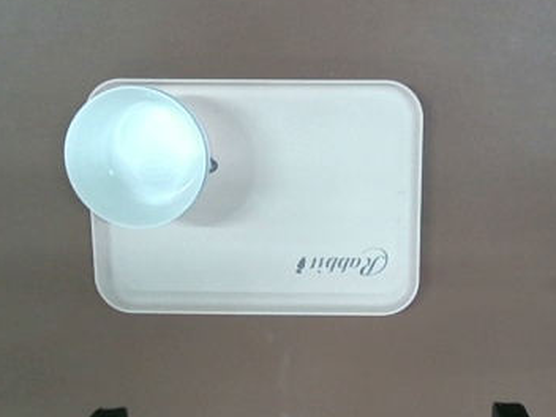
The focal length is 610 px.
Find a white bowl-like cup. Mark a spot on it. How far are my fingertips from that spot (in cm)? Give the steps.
Where the fingertips would meet: at (314, 416), depth ≈ 16.4 cm
White bowl-like cup: at (135, 146), depth ≈ 54.9 cm
Ahead = object depth − fingertip depth = 54.9 − 16.4 = 38.5 cm
Right of the fingertips ≈ -18.5 cm
Down from the fingertips ≈ -9.8 cm
Distance = √(ahead² + right² + down²) = √(38.5² + (-18.5)² + (-9.8)²) = 43.8 cm
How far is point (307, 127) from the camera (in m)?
0.56
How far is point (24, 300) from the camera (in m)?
0.59
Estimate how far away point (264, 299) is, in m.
0.59
